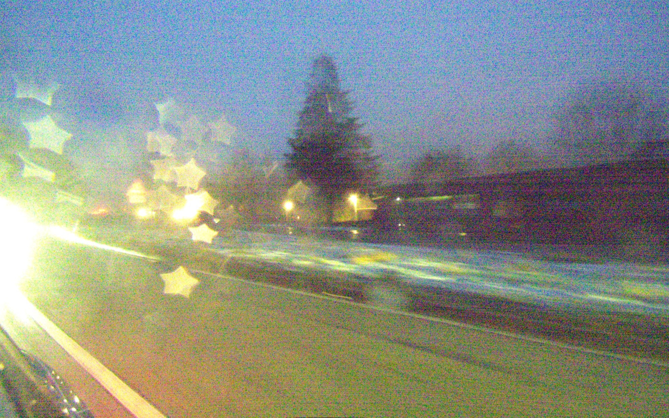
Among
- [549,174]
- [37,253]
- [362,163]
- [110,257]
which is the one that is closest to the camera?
[110,257]

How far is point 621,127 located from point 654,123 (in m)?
2.33

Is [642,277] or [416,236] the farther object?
[416,236]

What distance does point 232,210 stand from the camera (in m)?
64.1

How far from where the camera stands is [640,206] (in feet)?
62.6

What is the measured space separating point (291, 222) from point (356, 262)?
4352 cm

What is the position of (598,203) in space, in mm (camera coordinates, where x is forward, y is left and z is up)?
(25557, -19798, 325)

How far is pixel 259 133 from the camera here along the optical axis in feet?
9.12

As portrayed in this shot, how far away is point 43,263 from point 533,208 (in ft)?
94.7

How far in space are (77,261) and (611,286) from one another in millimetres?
14816

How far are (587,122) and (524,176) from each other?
10.4 m

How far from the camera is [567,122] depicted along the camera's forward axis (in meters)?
29.2

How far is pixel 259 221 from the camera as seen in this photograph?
52.4m

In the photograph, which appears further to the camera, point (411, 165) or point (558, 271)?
point (411, 165)

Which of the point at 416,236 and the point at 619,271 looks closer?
the point at 619,271

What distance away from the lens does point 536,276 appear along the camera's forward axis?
27.9ft

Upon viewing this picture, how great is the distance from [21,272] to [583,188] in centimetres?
2926

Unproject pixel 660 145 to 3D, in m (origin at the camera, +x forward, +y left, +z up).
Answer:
(28.85, -27.51, 5.03)

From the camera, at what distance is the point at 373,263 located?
34.5 ft

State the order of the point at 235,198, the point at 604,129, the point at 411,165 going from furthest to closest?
the point at 411,165 → the point at 235,198 → the point at 604,129

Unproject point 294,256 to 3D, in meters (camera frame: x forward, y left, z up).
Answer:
(11.63, 1.18, -1.60)

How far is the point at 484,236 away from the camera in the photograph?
22.7m

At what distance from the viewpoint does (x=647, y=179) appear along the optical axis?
1883 centimetres
